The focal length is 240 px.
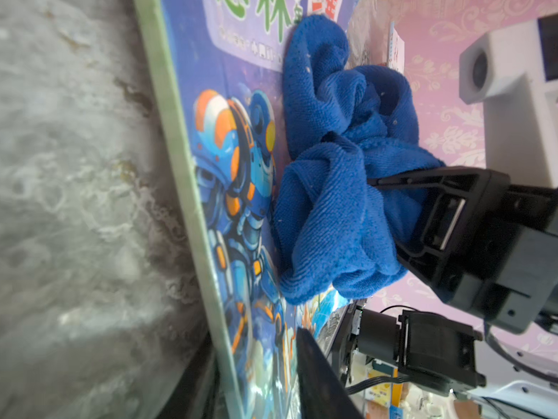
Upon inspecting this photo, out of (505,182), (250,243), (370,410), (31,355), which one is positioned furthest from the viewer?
(370,410)

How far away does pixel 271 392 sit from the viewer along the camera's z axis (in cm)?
12.1

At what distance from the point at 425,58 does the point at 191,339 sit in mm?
701

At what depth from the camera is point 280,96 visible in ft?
0.427

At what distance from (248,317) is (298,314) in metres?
0.075

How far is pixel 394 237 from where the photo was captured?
0.541 ft

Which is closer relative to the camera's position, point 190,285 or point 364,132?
point 190,285

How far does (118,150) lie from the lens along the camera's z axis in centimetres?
6.1

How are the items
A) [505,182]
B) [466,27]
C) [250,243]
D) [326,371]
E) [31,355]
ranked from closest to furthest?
[31,355], [326,371], [250,243], [505,182], [466,27]

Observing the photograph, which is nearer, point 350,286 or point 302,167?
point 302,167

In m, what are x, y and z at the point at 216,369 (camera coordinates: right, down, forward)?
(-0.022, 0.052, 0.082)

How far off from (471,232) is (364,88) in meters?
0.100

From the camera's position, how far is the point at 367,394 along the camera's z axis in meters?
0.724

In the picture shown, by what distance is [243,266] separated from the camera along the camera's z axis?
99mm

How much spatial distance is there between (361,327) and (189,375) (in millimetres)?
365

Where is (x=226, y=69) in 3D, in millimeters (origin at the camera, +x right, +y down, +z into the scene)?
(-19, -48, 85)

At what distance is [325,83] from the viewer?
0.443 ft

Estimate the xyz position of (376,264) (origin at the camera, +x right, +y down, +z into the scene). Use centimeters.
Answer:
(5.4, 2.9, 14.2)

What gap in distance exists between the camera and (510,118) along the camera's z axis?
150mm

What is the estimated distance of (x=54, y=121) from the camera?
1.91 inches

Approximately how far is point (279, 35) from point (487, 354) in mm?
424

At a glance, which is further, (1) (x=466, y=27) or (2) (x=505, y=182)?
(1) (x=466, y=27)

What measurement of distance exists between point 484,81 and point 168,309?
7.73 inches
